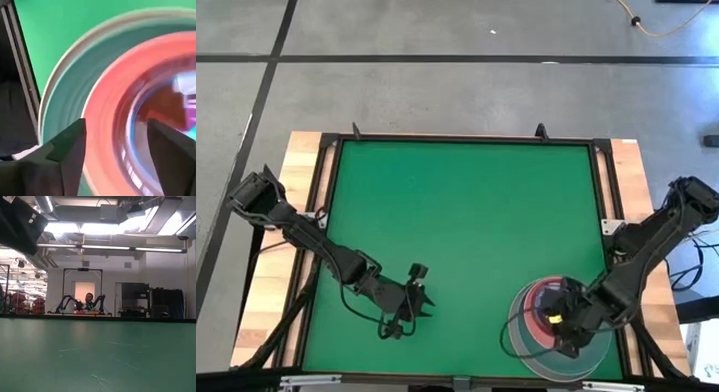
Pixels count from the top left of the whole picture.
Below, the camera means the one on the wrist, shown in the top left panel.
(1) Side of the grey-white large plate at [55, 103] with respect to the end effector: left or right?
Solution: Left
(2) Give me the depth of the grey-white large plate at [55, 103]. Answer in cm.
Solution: ~20.1 cm
